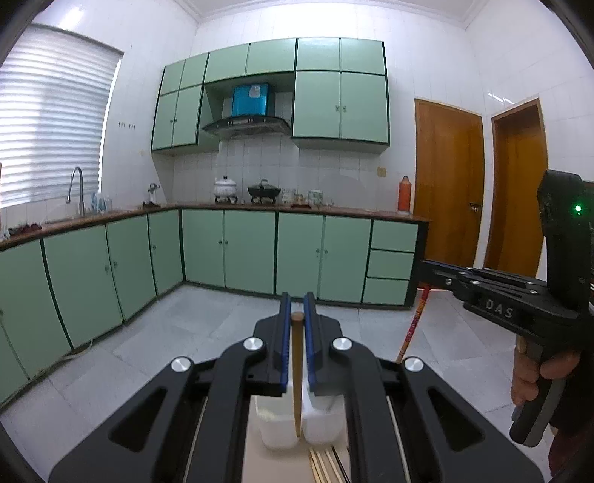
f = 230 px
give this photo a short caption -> handheld grippers at work in a green kitchen
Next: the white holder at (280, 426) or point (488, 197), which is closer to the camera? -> The white holder at (280, 426)
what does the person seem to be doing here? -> picking up and sorting thin sticks
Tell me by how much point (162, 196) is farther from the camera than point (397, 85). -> 0.46 m
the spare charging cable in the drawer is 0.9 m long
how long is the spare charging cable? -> 0.9 m
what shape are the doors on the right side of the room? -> tall rectangles
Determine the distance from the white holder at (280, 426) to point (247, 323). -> 1.40 m
